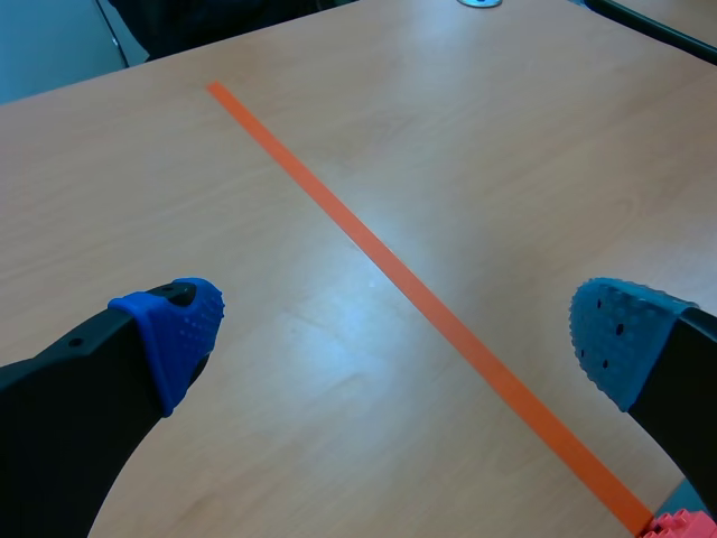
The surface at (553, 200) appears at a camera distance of 41.5 cm.
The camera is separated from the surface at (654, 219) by 40.5 cm.
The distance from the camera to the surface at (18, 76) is 92.3 cm.
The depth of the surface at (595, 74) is 53.5 cm.
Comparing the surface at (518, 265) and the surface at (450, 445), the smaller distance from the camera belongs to the surface at (450, 445).
